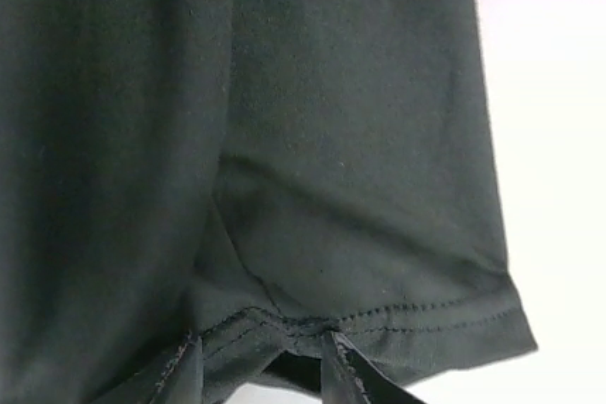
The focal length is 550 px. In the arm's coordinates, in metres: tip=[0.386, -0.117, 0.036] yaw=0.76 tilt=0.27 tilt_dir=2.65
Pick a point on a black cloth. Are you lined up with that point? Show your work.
Black cloth: at (84, 149)
Spot straight below the gripper: (260, 341)
Gap right in the picture ≈ -0.035 m
Gap up in the picture ≈ 0.058 m
Picture right, in the arm's axes = (cos(yaw), sin(yaw)) = (cos(0.76), sin(0.76)) = (0.725, 0.689)
Picture up, in the arm's axes = (-sin(yaw), cos(yaw)) = (-0.689, 0.725)
Move = gap right * picture right + gap up * picture up = -0.035 * (0.725, 0.689) + 0.058 * (-0.689, 0.725) = (-0.065, 0.018) m
New position = tip + move = (0.386, -0.117) + (-0.065, 0.018) = (0.321, -0.099) m
Length of the move = sqrt((-0.065)^2 + 0.018^2) = 0.067 m
Lined up (within 0.02 m)? 0.067 >= 0.02, so no
